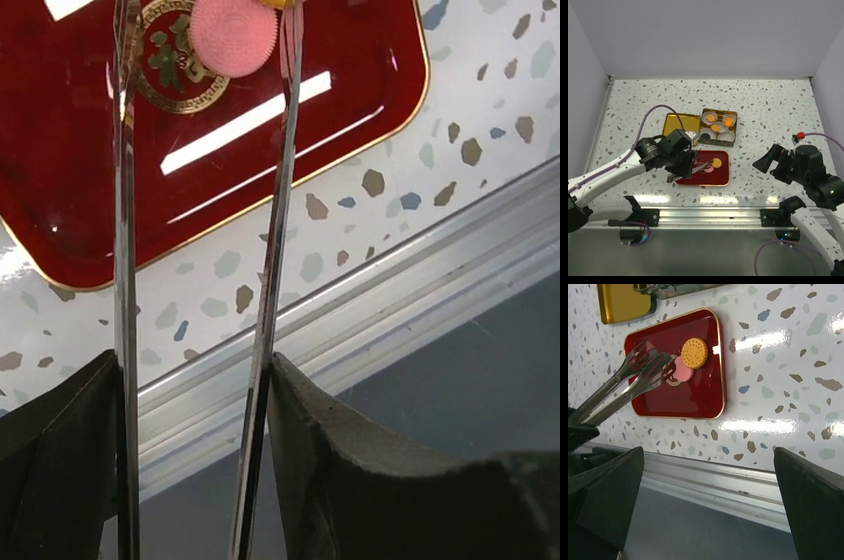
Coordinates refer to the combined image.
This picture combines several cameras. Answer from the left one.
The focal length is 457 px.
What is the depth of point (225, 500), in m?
0.368
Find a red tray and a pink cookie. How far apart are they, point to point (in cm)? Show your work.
Red tray: at (13, 141), depth ~ 23.0 cm
Pink cookie: at (235, 33), depth ~ 22.5 cm
Gap across the image ~ 12.4 cm
Depth gap = 23.0 - 22.5 = 0.5 cm
Total distance = sqrt(gap across the image**2 + depth gap**2) = sqrt(12.4**2 + 0.5**2) = 12.4 cm
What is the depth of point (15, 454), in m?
0.069
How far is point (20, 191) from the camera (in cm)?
23.9
